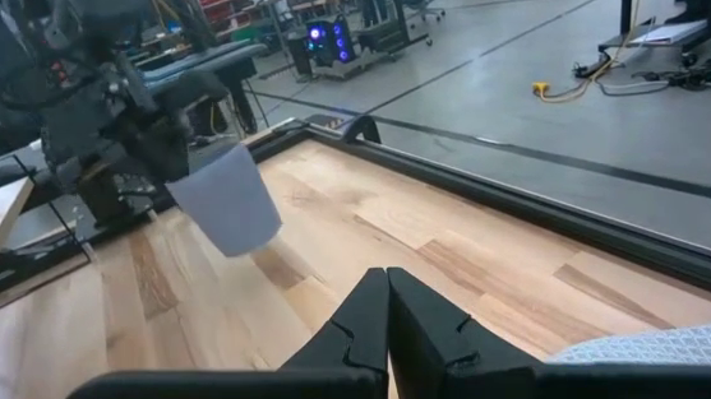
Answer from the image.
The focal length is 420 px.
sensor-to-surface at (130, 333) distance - 0.4 metres.
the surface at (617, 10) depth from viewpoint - 3.9 metres.
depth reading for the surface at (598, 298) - 0.3 metres.
